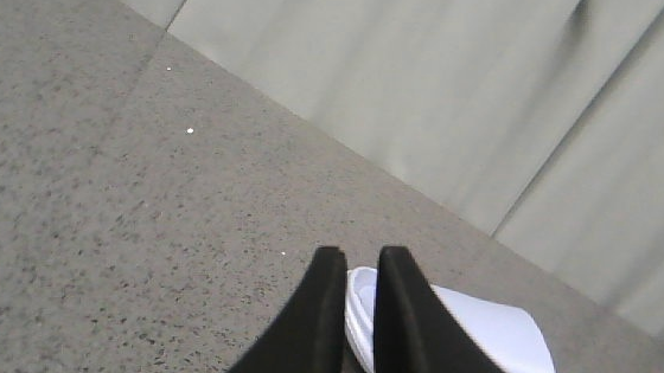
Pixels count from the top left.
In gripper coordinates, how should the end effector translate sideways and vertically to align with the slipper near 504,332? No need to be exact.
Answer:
Right 3 inches, down 6 inches
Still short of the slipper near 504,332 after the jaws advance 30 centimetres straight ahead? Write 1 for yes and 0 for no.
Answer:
0
